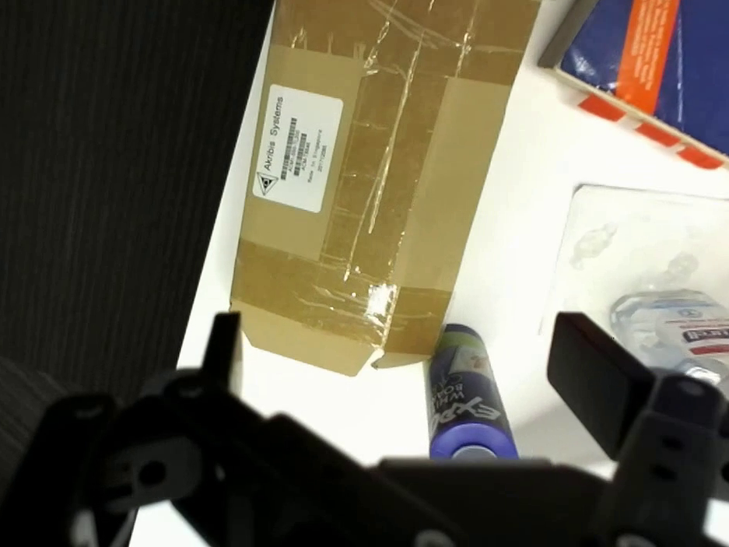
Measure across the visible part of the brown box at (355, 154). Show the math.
Actual size ≈ 15.7 cm
Edges: (253, 125), (480, 191)
Size in pixels = √((480 − 253)² + (191 − 125)²) = 236 px
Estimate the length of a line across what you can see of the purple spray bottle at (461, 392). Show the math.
Actual size ≈ 4.5 cm
Edges: (425, 394), (498, 390)
Size in pixels = √((498 − 425)² + (394 − 390)²) = 73 px
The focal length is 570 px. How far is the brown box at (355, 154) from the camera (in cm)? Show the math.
Depth = focal length × actual size ÷ size in pixels = 570 × 15.7 ÷ 236 = 37.9 cm
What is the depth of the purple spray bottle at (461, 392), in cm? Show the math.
Depth = focal length × actual size ÷ size in pixels = 570 × 4.5 ÷ 73 = 35.1 cm
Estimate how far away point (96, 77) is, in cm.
124.8
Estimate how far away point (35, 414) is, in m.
1.602
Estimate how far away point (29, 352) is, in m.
1.531
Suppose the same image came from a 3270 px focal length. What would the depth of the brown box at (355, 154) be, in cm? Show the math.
Depth = focal length × actual size ÷ size in pixels = 3270 × 15.7 ÷ 236 = 217.5 cm
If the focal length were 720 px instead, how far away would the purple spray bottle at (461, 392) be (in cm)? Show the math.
Depth = focal length × actual size ÷ size in pixels = 720 × 4.5 ÷ 73 = 44.4 cm
